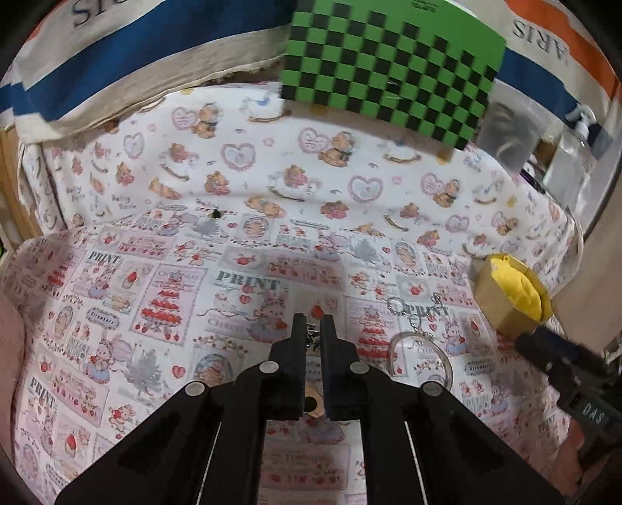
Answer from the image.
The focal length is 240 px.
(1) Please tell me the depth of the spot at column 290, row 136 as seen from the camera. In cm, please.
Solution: 19.9 cm
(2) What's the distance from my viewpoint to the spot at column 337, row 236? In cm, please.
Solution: 26.5 cm
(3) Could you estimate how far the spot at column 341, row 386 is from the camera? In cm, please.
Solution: 6.8 cm
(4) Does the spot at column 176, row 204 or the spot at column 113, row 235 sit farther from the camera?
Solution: The spot at column 176, row 204
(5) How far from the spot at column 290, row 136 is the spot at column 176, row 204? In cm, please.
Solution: 16.6 cm
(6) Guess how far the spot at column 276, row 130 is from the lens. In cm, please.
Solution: 19.5 cm
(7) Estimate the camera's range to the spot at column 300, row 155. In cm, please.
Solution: 21.3 cm
